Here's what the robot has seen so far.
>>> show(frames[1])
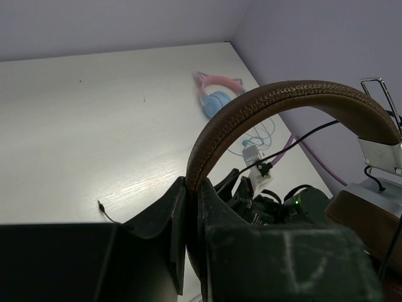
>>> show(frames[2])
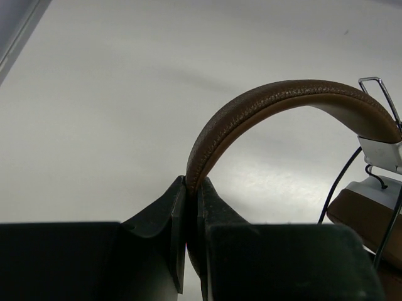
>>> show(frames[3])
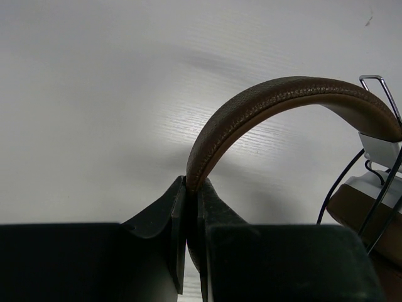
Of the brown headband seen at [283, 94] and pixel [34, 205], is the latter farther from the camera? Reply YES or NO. YES
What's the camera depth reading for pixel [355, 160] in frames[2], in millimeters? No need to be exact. Around 361 millimeters
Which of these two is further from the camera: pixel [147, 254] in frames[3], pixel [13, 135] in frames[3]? Pixel [13, 135] in frames[3]
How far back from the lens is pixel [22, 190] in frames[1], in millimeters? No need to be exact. Around 491 millimeters
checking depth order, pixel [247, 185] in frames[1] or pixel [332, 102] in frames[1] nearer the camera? Pixel [332, 102] in frames[1]
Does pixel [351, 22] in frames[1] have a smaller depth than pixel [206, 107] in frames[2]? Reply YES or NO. NO
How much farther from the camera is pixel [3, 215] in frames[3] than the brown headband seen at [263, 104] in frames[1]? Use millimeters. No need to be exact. 83 millimeters
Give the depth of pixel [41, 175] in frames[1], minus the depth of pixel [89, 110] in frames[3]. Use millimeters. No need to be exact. 290 millimeters
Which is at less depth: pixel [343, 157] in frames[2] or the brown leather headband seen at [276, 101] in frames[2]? The brown leather headband seen at [276, 101] in frames[2]
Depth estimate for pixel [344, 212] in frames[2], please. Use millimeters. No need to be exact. Around 171 millimeters
